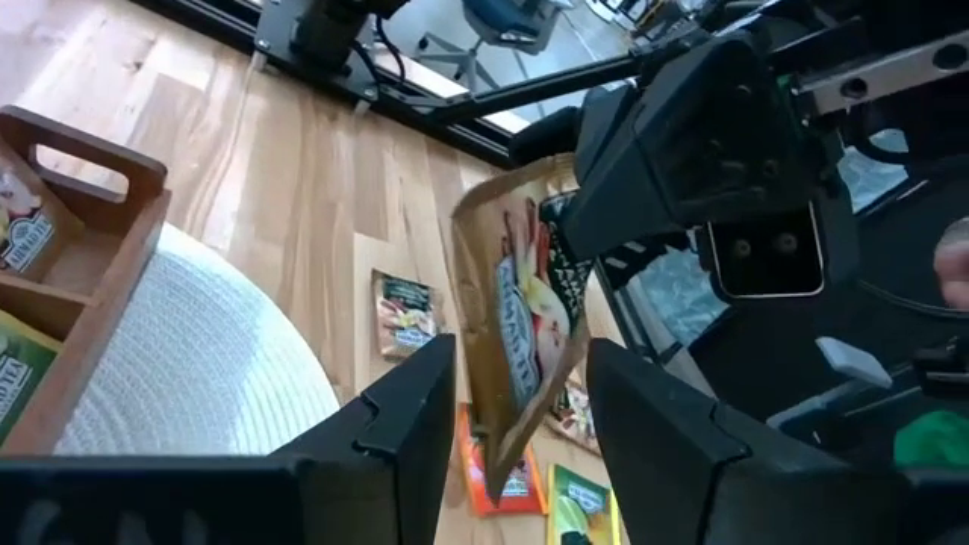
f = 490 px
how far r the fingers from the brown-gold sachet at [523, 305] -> 0.032 m from the fingertips.
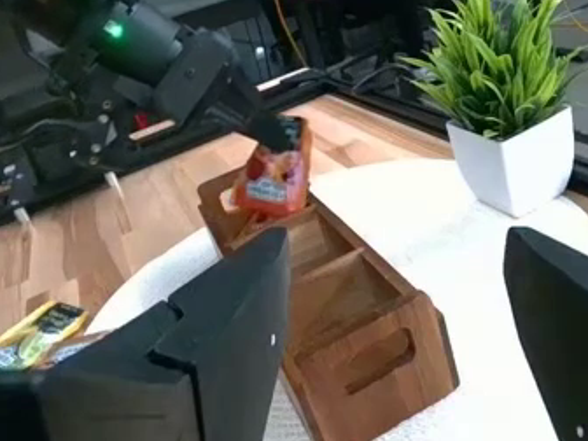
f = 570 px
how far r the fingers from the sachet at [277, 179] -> 0.312 m from the fingertips.
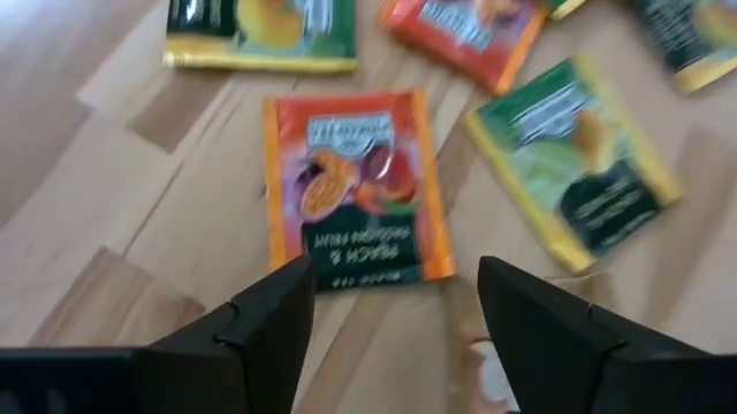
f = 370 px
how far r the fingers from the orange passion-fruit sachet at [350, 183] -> 0.047 m from the fingertips.
